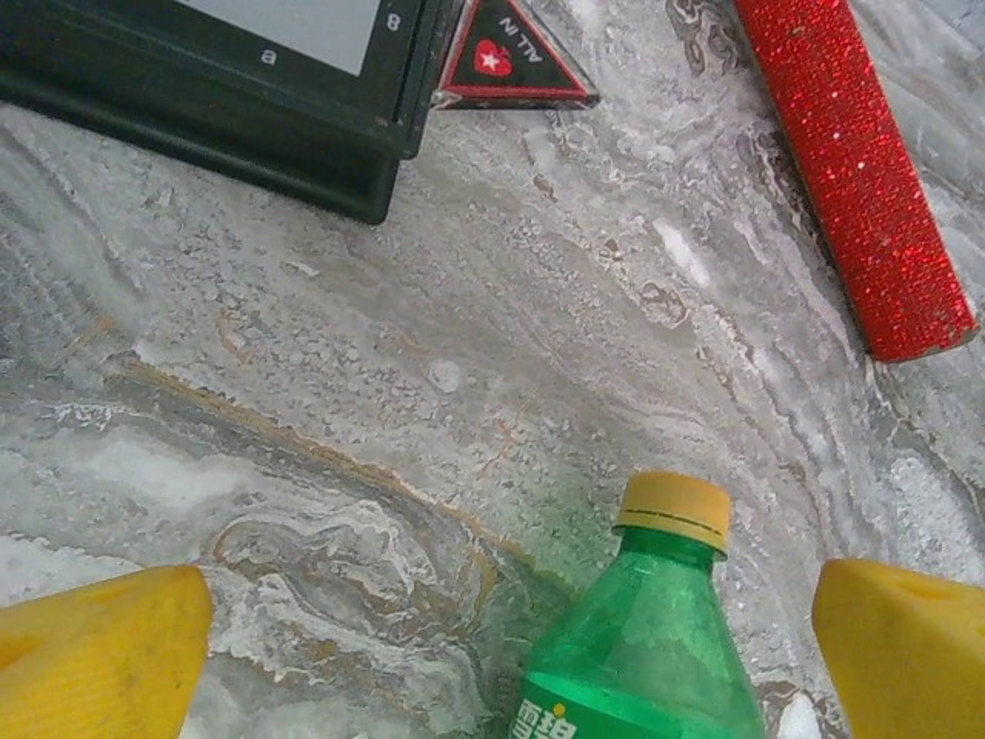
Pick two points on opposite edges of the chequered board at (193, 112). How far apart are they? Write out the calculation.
Actual size ≈ 10.3 cm
Edges: (39, 112), (427, 112)
Apparent size = 427 - 39 = 388 px
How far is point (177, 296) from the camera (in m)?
0.164
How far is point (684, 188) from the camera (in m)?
0.250
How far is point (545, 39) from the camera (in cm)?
22.7
